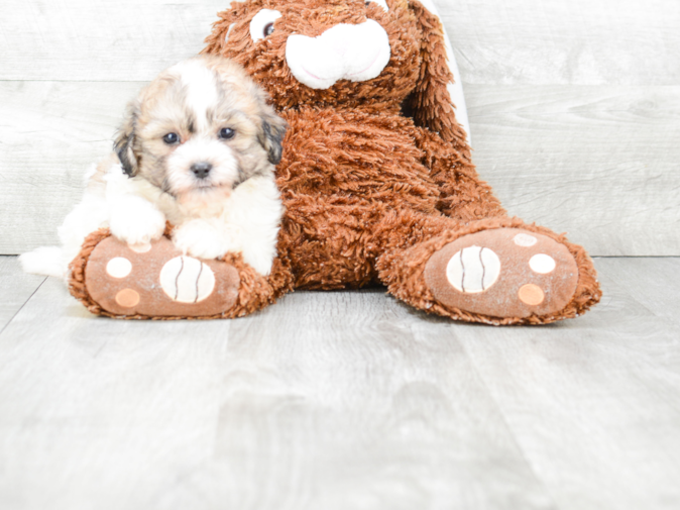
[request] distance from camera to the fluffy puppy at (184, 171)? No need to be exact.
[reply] 0.73 m
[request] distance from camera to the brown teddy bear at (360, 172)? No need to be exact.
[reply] 0.84 m
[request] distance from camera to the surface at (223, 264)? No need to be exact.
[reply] 0.77 m
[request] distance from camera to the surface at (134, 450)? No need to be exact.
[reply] 0.59 m
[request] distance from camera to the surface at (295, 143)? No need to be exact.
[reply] 0.83 m
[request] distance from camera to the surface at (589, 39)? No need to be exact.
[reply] 0.97 m
